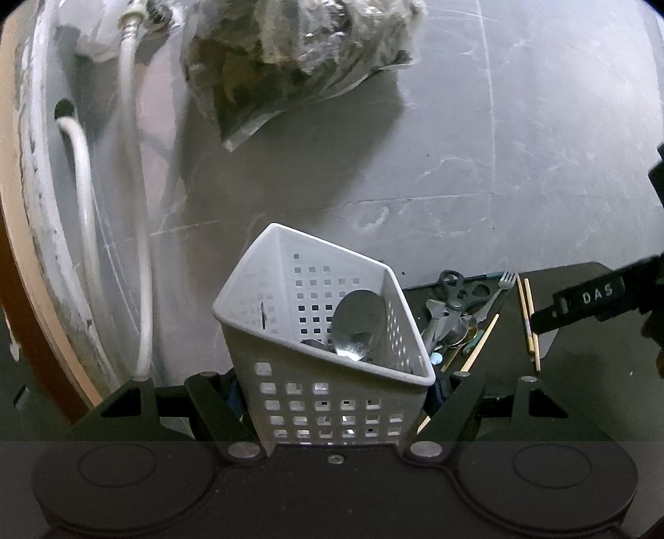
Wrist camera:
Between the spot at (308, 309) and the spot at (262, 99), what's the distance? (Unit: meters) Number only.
0.184
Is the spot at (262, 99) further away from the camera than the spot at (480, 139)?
nope
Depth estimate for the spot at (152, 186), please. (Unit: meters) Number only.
0.362
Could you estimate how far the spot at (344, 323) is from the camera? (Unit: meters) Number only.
0.200
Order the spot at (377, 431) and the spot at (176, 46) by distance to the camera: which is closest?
spot at (377, 431)
